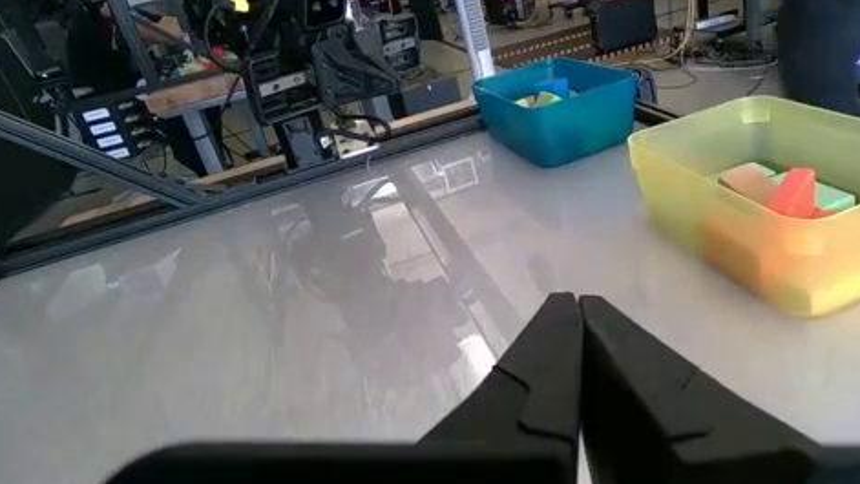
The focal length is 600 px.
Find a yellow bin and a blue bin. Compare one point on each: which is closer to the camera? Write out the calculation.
Yellow bin: at (817, 265), depth ≈ 31.2 cm
Blue bin: at (561, 132), depth ≈ 58.1 cm
Comparison: 31.2 < 58.1
Closer to the camera: yellow bin
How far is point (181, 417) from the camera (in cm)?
34.2
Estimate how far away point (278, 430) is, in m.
0.317
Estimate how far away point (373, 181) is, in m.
0.630
